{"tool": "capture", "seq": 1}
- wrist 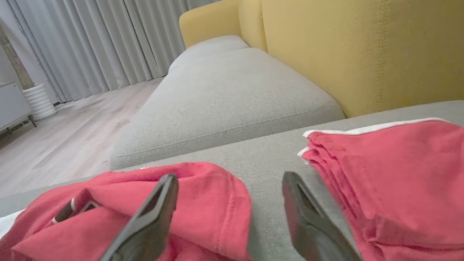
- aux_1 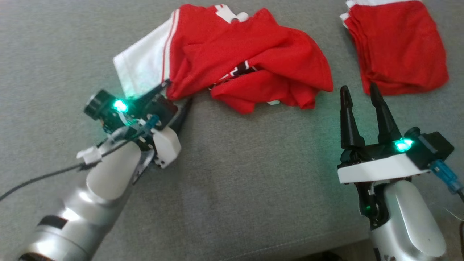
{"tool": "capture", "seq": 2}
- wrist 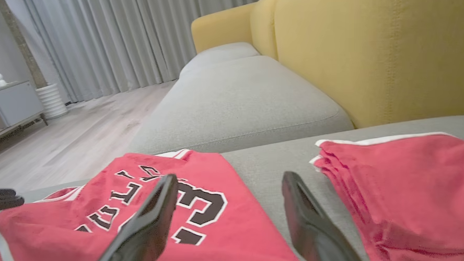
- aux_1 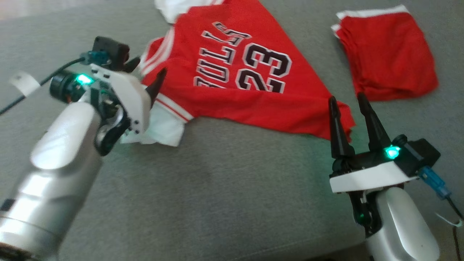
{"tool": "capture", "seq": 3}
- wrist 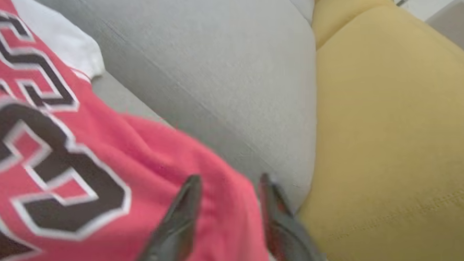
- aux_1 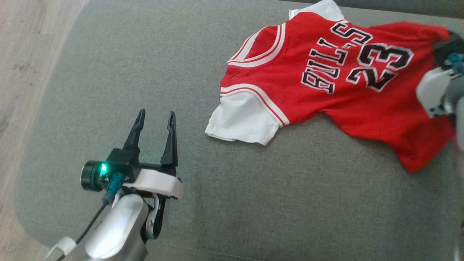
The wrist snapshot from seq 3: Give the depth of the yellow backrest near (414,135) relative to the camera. 45.2 cm, roughly.
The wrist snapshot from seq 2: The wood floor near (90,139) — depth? The camera is 193.8 cm from the wood floor near (90,139).
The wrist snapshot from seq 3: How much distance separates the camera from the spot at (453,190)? Roughly 35.0 cm from the viewpoint.
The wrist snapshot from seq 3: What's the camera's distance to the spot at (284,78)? Somewhere near 60.8 cm.
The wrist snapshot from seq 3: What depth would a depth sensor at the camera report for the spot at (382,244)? It's roughly 40.5 cm from the lens.
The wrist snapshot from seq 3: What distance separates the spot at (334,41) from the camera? About 120.8 cm from the camera.
